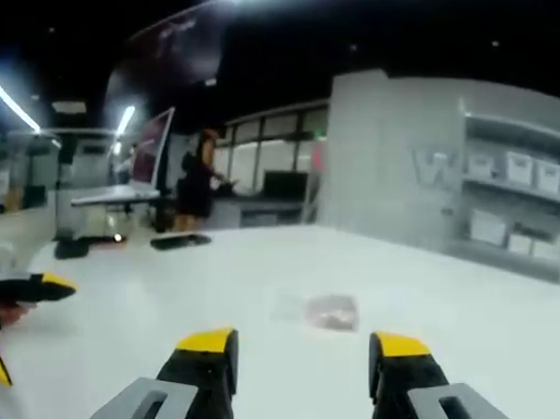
extra camera distance the spot at pixel [309, 184] compared to the spot at pixel [297, 350] (meters):
2.7
range to the spot at pixel [443, 217] (meters):
2.0
nearer the camera, the spot at pixel [420, 110] or the spot at pixel [274, 185]:
spot at pixel [420, 110]
distance camera to the spot at pixel [386, 94] (meters):
2.5
the spot at pixel [320, 219] distance from lens (meters):
2.9
the spot at pixel [309, 184] / the spot at pixel [386, 94] distance (meters):
1.6
Distance (the spot at pixel [443, 217], the spot at pixel [297, 350]) (meters):
2.5
